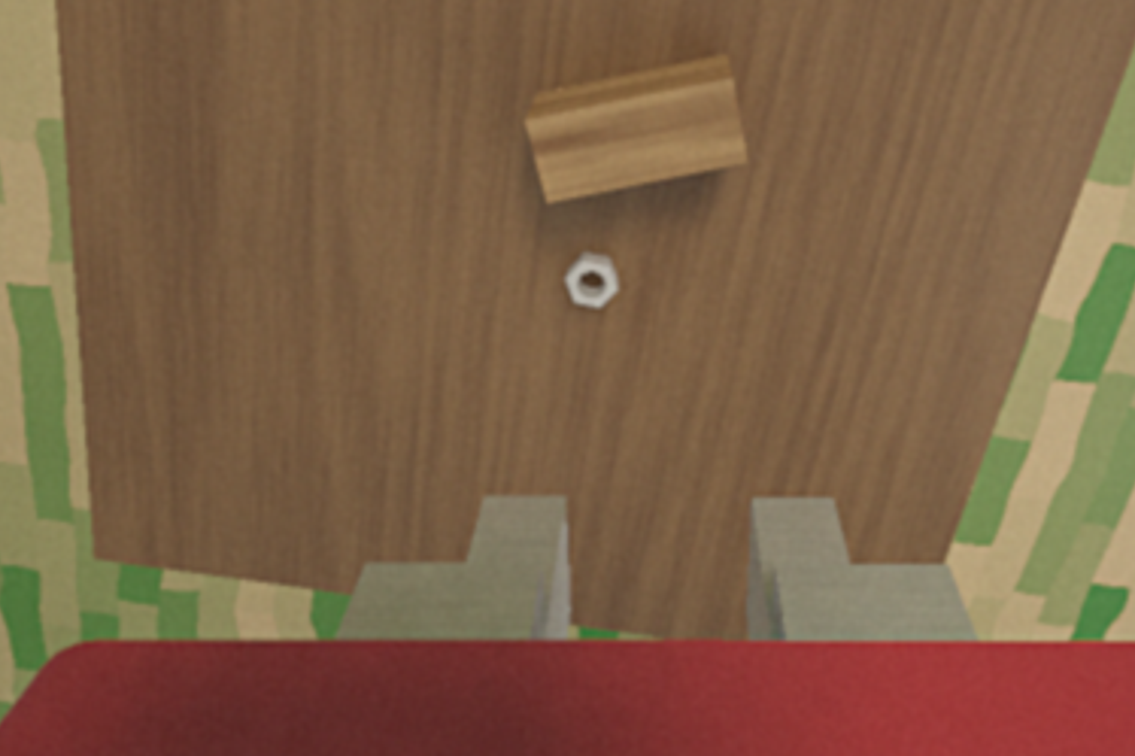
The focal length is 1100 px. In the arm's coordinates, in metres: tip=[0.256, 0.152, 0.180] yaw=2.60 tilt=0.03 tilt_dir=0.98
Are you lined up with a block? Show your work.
Block: pixel (635, 129)
Spot straight below the gripper: (662, 155)
Offset right in the picture ≈ -0.008 m
Offset up in the picture ≈ 0.008 m
Picture right, in the arm's axes = (cos(yaw), sin(yaw)) = (cos(2.60), sin(2.60)) = (-0.857, 0.516)
Picture up, in the arm's axes = (-sin(yaw), cos(yaw)) = (-0.516, -0.857)
Move = offset right * picture right + offset up * picture up = -0.008 * (-0.857, 0.516) + 0.008 * (-0.516, -0.857) = (0.003, -0.011) m
Target = tip + move = (0.256, 0.152) + (0.003, -0.011) = (0.259, 0.141) m
Distance to move = sqrt(0.003^2 + (-0.011)^2) = 0.011 m
Lined up (within 0.02 m)? 0.011 < 0.02, so yes
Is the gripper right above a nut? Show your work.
Nut: pixel (593, 292)
Spot straight below the gripper: (662, 155)
Offset right in the picture ≈ -0.025 m
Offset up in the picture ≈ -0.061 m
Picture right, in the arm's axes = (cos(yaw), sin(yaw)) = (cos(2.60), sin(2.60)) = (-0.857, 0.516)
Picture up, in the arm's axes = (-sin(yaw), cos(yaw)) = (-0.516, -0.857)
Move = offset right * picture right + offset up * picture up = -0.025 * (-0.857, 0.516) + (-0.061) * (-0.516, -0.857) = (0.053, 0.039) m
Target = tip + move = (0.256, 0.152) + (0.053, 0.039) = (0.309, 0.191) m
Distance to move = sqrt(0.053^2 + 0.039^2) = 0.066 m
Lined up (within 0.02 m)? 0.066 >= 0.02, so no
